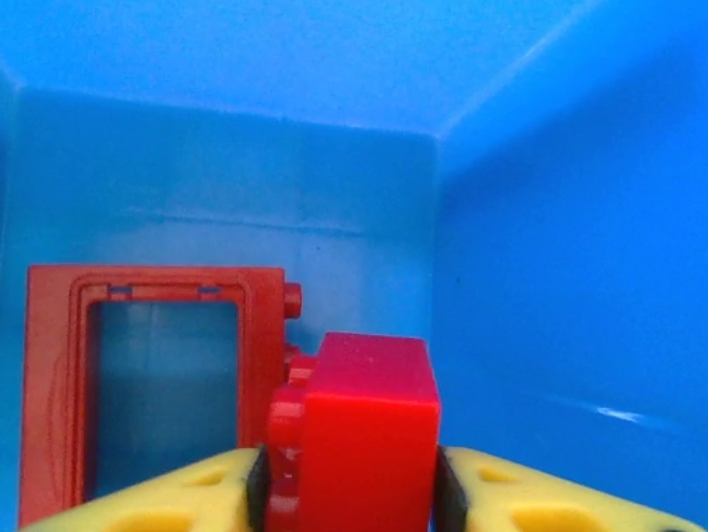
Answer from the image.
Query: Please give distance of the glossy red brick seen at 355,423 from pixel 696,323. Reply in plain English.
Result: roughly 2.2 inches
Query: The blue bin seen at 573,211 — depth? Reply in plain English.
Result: I'd say 4.5 inches.
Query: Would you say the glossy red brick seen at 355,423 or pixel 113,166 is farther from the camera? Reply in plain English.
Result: Pixel 113,166 is farther.
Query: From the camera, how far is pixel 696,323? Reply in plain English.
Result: Approximately 3.3 inches.
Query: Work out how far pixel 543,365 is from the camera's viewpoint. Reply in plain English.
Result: About 4.8 inches.
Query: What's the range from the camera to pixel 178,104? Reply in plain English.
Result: About 6.2 inches.
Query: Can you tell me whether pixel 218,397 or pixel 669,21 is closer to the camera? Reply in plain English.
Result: Looks like pixel 669,21.
